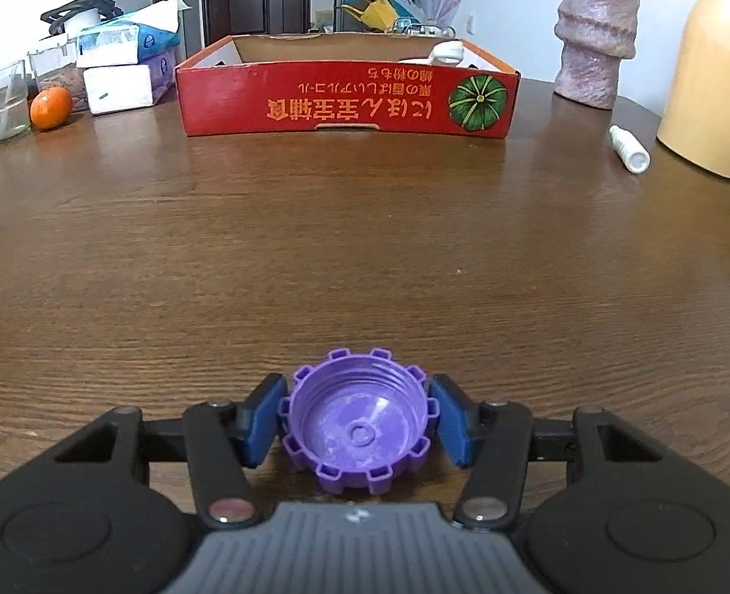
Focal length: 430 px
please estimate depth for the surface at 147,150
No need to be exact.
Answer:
0.36 m
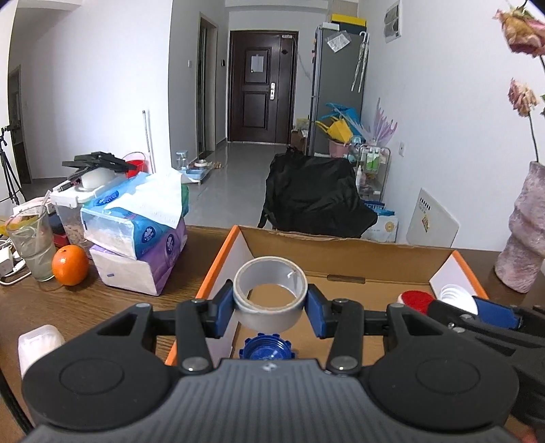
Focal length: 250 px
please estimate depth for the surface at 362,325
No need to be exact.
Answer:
0.08 m
